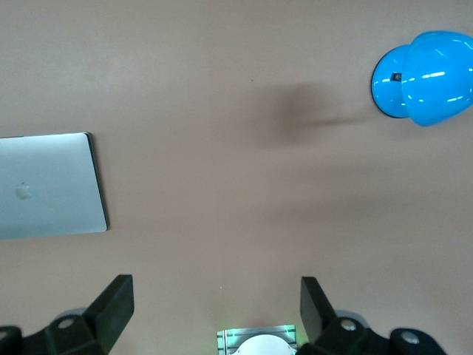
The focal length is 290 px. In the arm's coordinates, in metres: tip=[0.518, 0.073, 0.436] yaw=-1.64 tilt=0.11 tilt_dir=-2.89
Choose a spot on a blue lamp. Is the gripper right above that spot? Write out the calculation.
Blue lamp: at (425, 75)
Going straight down, the gripper lands at: (223, 160)
Offset right in the image ≈ 0.250 m
Offset up in the image ≈ 0.139 m
Image right, in the arm's axes = (cos(yaw), sin(yaw)) = (cos(-1.64), sin(-1.64)) = (-0.069, -0.998)
Image up, in the arm's axes = (-sin(yaw), cos(yaw)) = (0.998, -0.069)
Move = offset right × image right + offset up × image up = 0.250 × (-0.069, -0.998) + 0.139 × (0.998, -0.069) = (0.121, -0.259) m
Target = tip + move = (0.518, 0.073) + (0.121, -0.259) = (0.639, -0.186) m
Distance to move = √(0.121² + (-0.259)²) = 0.286 m
Lined up (within 0.02 m)? 0.286 ≥ 0.02, so no
